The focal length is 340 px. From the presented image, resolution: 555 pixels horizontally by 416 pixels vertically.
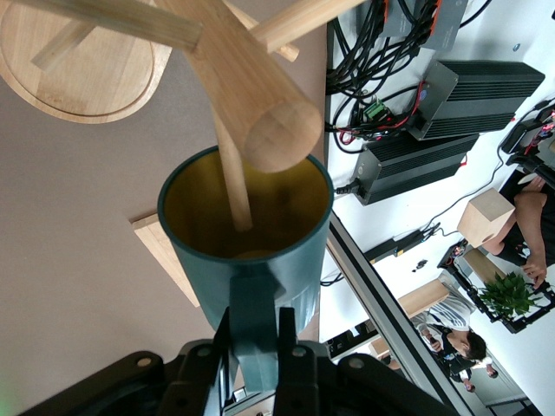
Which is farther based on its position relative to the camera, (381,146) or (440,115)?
(381,146)

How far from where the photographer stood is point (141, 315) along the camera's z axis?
0.704 metres

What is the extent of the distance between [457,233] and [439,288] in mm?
536

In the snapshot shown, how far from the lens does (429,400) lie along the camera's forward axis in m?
0.092

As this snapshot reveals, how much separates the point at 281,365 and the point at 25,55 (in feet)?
1.095

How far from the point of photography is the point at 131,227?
50.2 cm

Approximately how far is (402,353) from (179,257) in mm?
450

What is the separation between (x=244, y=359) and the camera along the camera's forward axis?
13.4 centimetres

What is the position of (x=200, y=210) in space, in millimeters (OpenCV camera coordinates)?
(-45, -1, 189)

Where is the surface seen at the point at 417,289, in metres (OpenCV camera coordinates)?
(0.695, 0.391, 1.694)

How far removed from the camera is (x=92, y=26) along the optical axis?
0.610 feet

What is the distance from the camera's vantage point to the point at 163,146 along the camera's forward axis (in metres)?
0.423

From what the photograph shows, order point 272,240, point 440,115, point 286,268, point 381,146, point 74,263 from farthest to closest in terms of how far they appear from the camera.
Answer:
point 381,146
point 440,115
point 74,263
point 272,240
point 286,268

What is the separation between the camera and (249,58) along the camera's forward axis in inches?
3.77

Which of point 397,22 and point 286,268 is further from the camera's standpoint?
point 397,22

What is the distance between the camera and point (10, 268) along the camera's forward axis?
459 mm

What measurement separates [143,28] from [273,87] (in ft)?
0.151

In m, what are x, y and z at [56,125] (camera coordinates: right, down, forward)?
(-0.233, -0.090, 0.347)

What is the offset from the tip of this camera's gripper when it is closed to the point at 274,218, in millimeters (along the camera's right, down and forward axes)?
(7, -58, 56)

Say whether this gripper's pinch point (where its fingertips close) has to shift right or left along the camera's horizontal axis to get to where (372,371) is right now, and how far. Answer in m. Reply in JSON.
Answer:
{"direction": "right", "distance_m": 0.039}

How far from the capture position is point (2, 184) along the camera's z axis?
36.8cm

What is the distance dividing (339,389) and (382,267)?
1.141 m

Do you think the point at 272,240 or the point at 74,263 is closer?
the point at 272,240

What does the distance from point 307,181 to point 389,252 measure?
35.92 inches

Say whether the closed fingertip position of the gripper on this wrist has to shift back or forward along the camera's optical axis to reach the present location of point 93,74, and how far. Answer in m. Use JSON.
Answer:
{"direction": "forward", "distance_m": 0.153}

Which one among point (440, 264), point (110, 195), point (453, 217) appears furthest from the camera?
point (440, 264)

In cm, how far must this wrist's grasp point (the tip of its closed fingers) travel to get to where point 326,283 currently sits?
89.4
